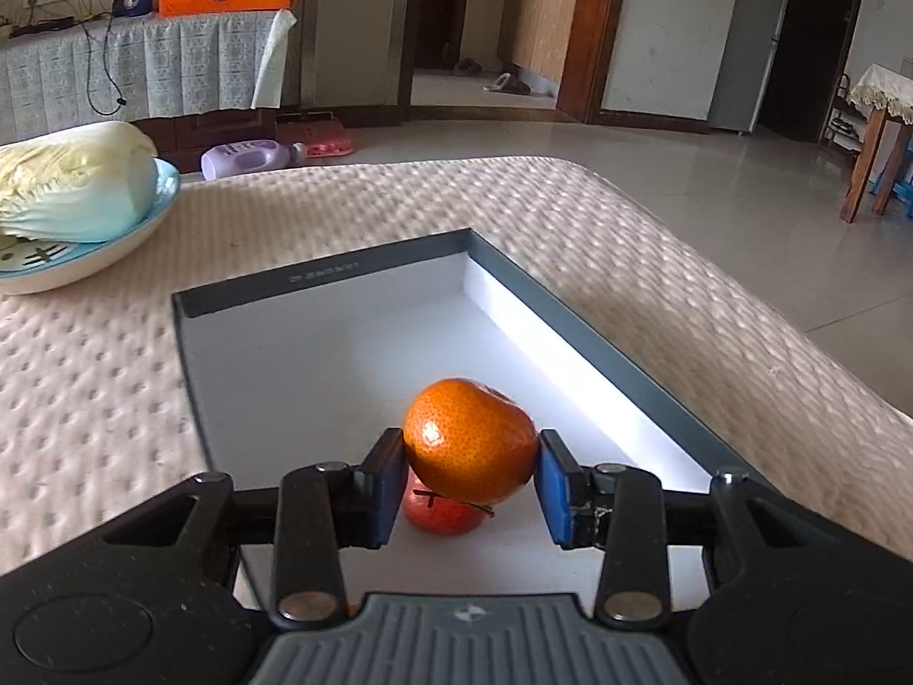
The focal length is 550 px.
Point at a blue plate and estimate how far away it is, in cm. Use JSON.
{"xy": [58, 261], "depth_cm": 26.8}
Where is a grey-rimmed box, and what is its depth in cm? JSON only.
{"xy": [319, 280], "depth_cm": 28.0}
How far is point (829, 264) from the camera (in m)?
1.74
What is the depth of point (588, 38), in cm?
238.4
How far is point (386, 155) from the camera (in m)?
1.90
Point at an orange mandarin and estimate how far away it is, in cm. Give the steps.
Pixel: (470, 442)
Opposite edges: (406, 412), (531, 475)
Size in pixels = √((531 - 406)² + (475 - 412)²) = 140 px
Physical size ≈ 3.6 cm
Distance = focal length · physical size / size in pixels = 550 · 3.6 / 140 = 14.1 cm
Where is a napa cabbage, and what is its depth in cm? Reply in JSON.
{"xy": [51, 184], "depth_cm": 28.0}
